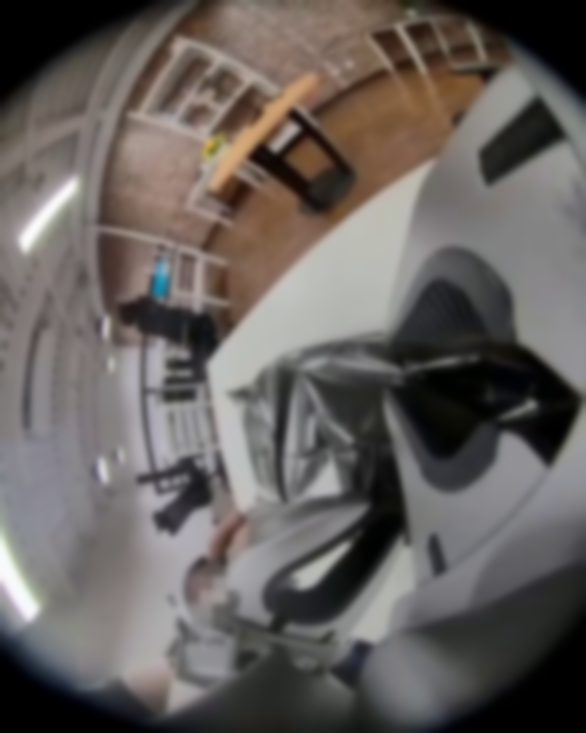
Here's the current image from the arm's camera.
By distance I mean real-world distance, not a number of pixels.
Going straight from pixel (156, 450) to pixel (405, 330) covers 214.6in.
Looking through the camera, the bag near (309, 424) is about 6.6in away.
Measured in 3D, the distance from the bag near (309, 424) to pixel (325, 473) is 2.1in.
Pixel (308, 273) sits 7.1in from the camera.
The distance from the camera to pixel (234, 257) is 79.8in.
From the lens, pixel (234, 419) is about 11.6in away.
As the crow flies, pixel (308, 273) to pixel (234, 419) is 10.4in.
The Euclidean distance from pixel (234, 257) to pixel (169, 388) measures 80.8in.
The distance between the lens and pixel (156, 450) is 135.2in.
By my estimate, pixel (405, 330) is 3.2in from the camera.
